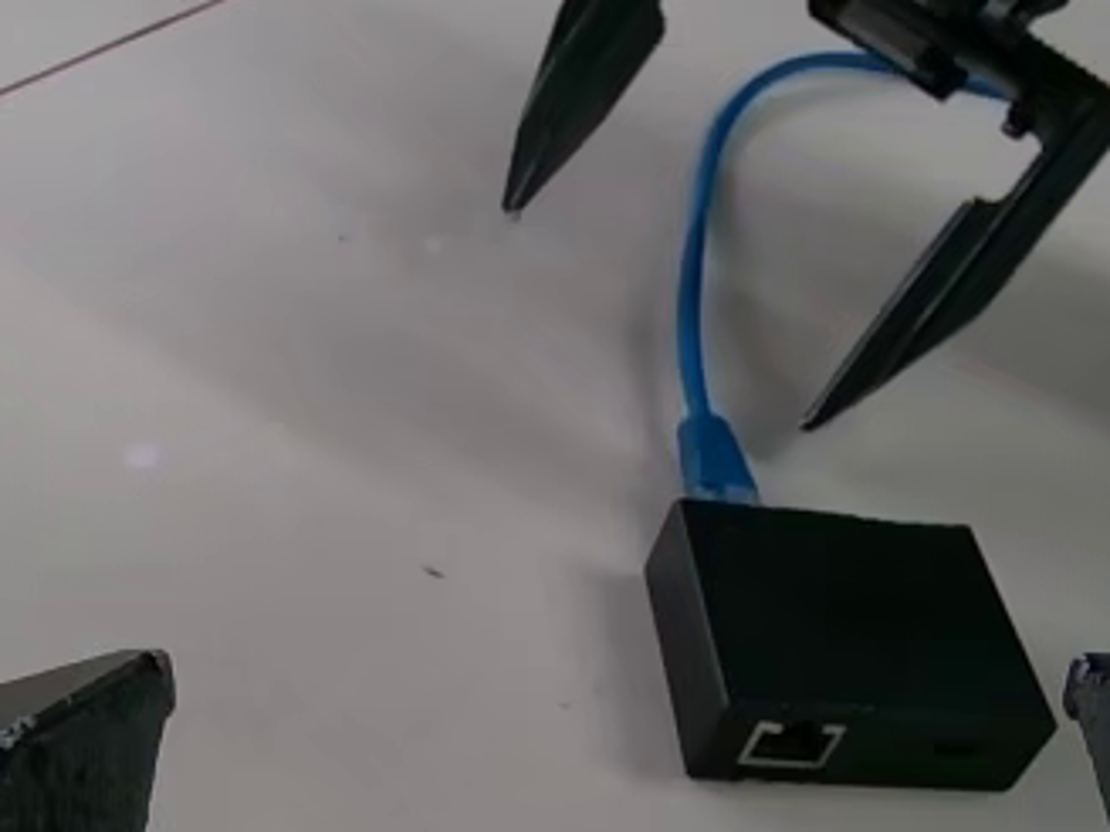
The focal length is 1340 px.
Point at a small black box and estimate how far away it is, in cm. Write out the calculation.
Pixel: (840, 647)
Edge pixels: (658, 637), (1027, 653)
Apparent size = √((1027 − 658)² + (653 − 637)²) = 369 px
True size ≈ 5.9 cm
Distance = focal length × true size / apparent size = 1340 × 5.9 / 369 = 21.4 cm
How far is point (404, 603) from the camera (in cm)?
21.8
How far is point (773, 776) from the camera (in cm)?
20.6
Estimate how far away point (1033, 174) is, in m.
0.24
